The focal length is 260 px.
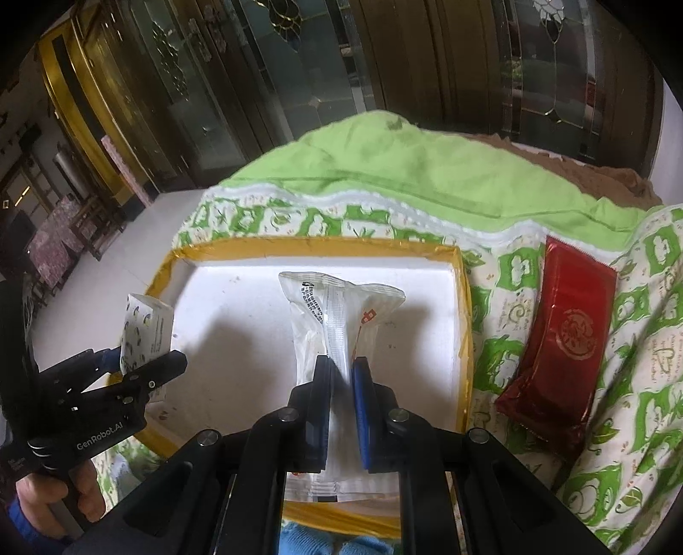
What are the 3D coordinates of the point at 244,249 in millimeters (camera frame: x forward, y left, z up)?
(235, 88, 42)

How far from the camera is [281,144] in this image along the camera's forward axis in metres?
1.06

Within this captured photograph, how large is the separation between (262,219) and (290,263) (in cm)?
8.0

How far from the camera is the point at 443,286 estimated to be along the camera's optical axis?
0.19 meters

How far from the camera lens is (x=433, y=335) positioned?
17.7 cm

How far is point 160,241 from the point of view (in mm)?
1389

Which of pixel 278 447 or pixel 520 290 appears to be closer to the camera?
pixel 278 447

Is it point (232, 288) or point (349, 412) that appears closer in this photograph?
point (349, 412)

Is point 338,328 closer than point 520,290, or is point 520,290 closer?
point 338,328

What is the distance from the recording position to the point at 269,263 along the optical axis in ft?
0.80

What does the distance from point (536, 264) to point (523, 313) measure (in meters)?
0.05

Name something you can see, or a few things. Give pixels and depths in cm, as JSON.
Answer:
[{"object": "crinkled white plastic packet", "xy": [337, 312], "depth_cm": 12.5}]

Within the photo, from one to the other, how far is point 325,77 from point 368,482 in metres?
1.05

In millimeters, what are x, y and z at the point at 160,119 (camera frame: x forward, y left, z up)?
(1178, 1214, 1196)

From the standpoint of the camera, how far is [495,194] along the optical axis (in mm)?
210

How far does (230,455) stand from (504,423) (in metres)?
0.16

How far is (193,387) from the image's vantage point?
200 millimetres

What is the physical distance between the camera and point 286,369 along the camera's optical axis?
192 mm
